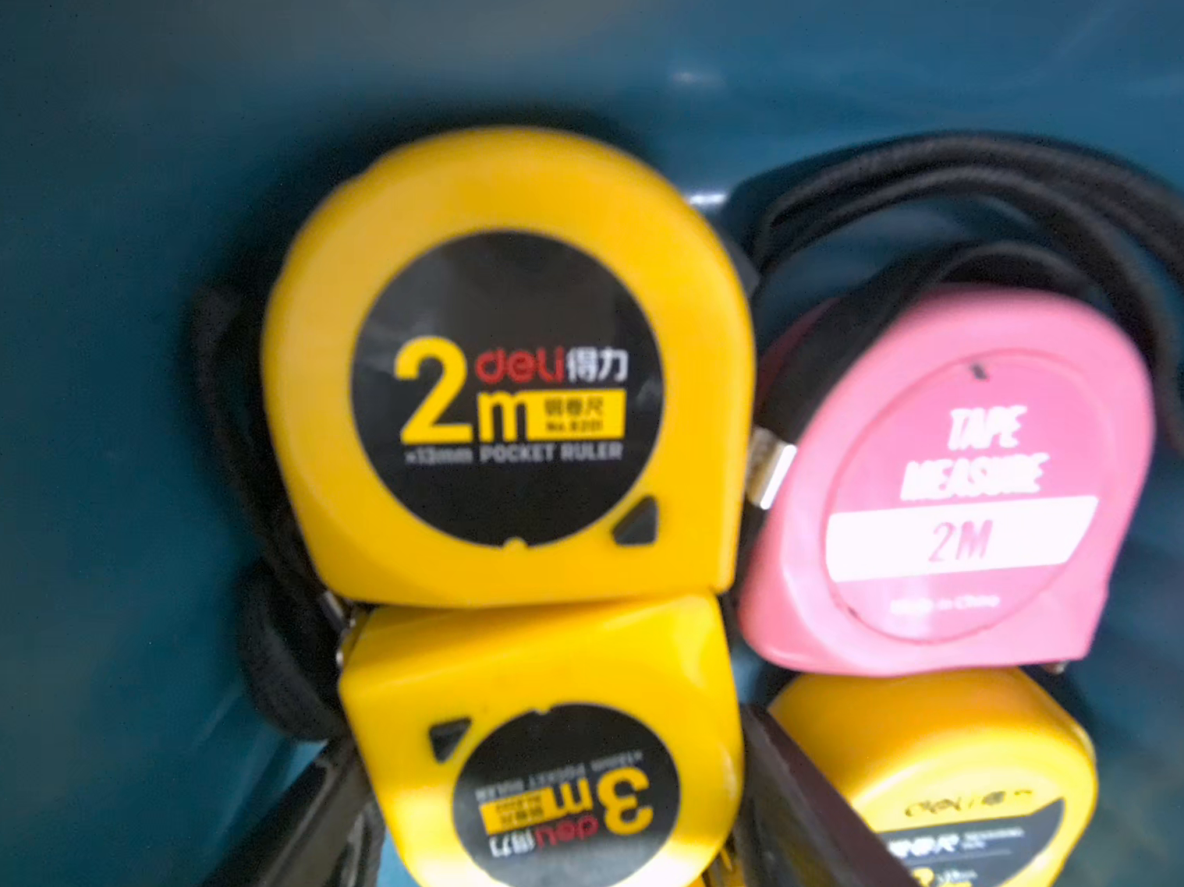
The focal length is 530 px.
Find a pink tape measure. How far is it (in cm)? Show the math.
Location: (951, 478)
Opposite edges: (993, 665), (1020, 140)
Apparent span = √((1020 − 993)² + (665 − 140)²) = 526 px
Real span ≈ 7.8 cm
Depth = focal length × real span / apparent span = 530 × 7.8 / 526 = 7.9 cm
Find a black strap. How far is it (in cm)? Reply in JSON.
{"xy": [1065, 203], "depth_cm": 7.4}
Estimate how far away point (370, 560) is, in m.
0.068
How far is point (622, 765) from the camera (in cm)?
7.6
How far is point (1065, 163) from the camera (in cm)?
7.2
